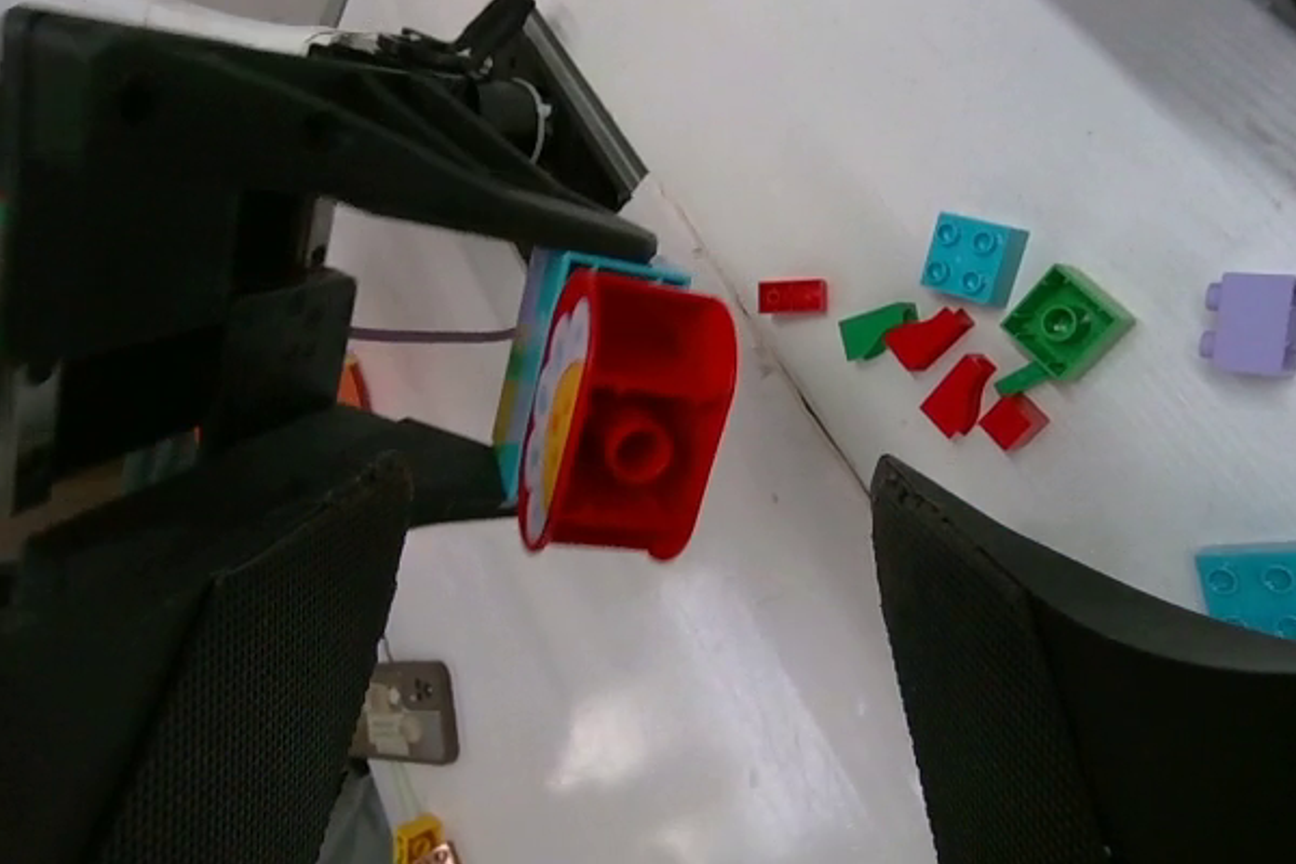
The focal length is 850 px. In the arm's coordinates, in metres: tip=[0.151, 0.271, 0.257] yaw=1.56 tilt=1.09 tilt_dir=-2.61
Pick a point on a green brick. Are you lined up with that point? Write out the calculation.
Green brick: pixel (1065, 325)
Going straight down, the gripper lands at: (1105, 412)
Error right in the picture ≈ -0.010 m
Error up in the picture ≈ 0.034 m
Picture right, in the arm's axes = (cos(yaw), sin(yaw)) = (cos(1.56), sin(1.56)) = (0.011, 1.000)
Picture up, in the arm's axes = (-sin(yaw), cos(yaw)) = (-1.000, 0.011)
Move = error right × picture right + error up × picture up = -0.010 × (0.011, 1.000) + 0.034 × (-1.000, 0.011) = (-0.034, -0.010) m
Target = tip + move = (0.151, 0.271) + (-0.034, -0.010) = (0.117, 0.261) m
Distance to move = √((-0.034)² + (-0.010)²) = 0.035 m
Lined up (within 0.02 m)? 0.035 ≥ 0.02, so no
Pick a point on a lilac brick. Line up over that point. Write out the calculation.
Lilac brick: pixel (1262, 307)
Going straight down, the gripper lands at: (1105, 412)
Error right in the picture ≈ 0.056 m
Error up in the picture ≈ 0.038 m
Picture right, in the arm's axes = (cos(yaw), sin(yaw)) = (cos(1.56), sin(1.56)) = (0.011, 1.000)
Picture up, in the arm's axes = (-sin(yaw), cos(yaw)) = (-1.000, 0.011)
Move = error right × picture right + error up × picture up = 0.056 × (0.011, 1.000) + 0.038 × (-1.000, 0.011) = (-0.037, 0.056) m
Target = tip + move = (0.151, 0.271) + (-0.037, 0.056) = (0.114, 0.327) m
Distance to move = √((-0.037)² + 0.056²) = 0.067 m
Lined up to begin with (within 0.02 m)? 0.067 ≥ 0.02, so no
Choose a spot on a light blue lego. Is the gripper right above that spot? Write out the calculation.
Light blue lego: pixel (973, 255)
Going straight down, the gripper lands at: (1105, 412)
Error right in the picture ≈ -0.045 m
Error up in the picture ≈ 0.062 m
Picture right, in the arm's axes = (cos(yaw), sin(yaw)) = (cos(1.56), sin(1.56)) = (0.011, 1.000)
Picture up, in the arm's axes = (-sin(yaw), cos(yaw)) = (-1.000, 0.011)
Move = error right × picture right + error up × picture up = -0.045 × (0.011, 1.000) + 0.062 × (-1.000, 0.011) = (-0.062, -0.044) m
Target = tip + move = (0.151, 0.271) + (-0.062, -0.044) = (0.089, 0.227) m
Distance to move = √((-0.062)² + (-0.044)²) = 0.076 m
Lined up (within 0.02 m)? 0.076 ≥ 0.02, so no
